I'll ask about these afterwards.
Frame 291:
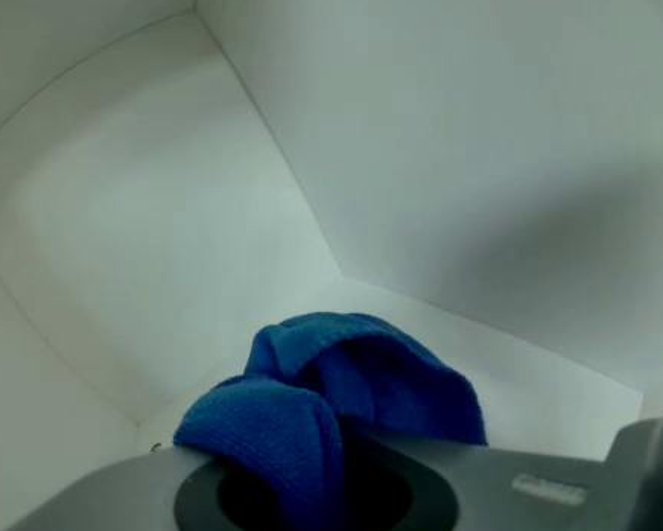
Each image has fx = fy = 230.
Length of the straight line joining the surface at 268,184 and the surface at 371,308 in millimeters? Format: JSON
{"value_mm": 140}
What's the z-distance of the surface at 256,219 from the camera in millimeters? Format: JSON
{"value_mm": 198}
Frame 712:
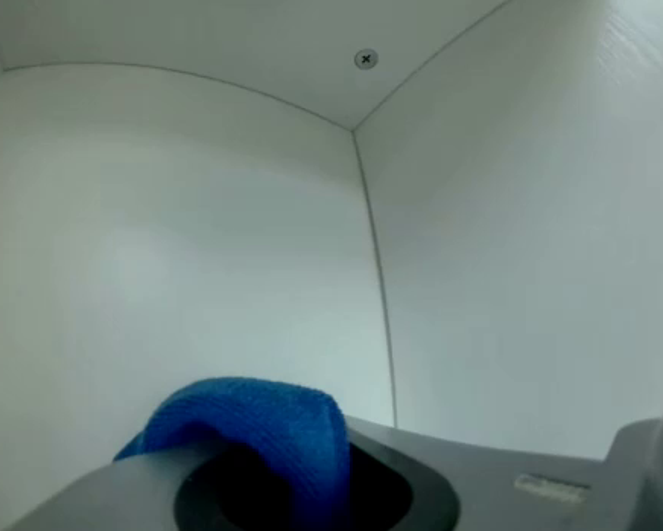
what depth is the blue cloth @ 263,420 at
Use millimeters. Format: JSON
{"value_mm": 63}
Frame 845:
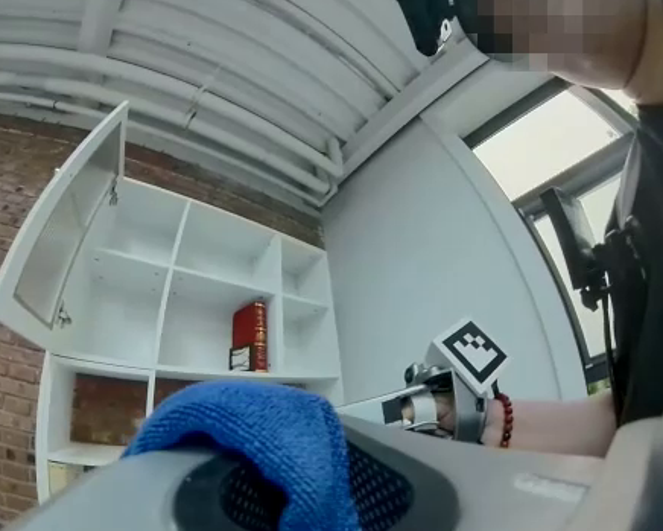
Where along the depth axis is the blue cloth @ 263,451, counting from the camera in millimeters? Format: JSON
{"value_mm": 55}
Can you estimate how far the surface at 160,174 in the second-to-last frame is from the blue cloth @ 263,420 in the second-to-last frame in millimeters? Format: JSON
{"value_mm": 118}
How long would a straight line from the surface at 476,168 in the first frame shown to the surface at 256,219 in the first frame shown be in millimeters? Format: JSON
{"value_mm": 167}
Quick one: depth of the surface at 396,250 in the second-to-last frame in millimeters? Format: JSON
{"value_mm": 154}
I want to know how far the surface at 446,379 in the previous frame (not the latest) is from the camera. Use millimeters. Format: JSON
{"value_mm": 113}
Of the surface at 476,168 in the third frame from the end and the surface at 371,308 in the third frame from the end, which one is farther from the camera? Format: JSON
{"value": "surface at 371,308 in the third frame from the end"}
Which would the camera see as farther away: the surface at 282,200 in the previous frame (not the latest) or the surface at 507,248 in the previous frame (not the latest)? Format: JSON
{"value": "surface at 282,200 in the previous frame (not the latest)"}
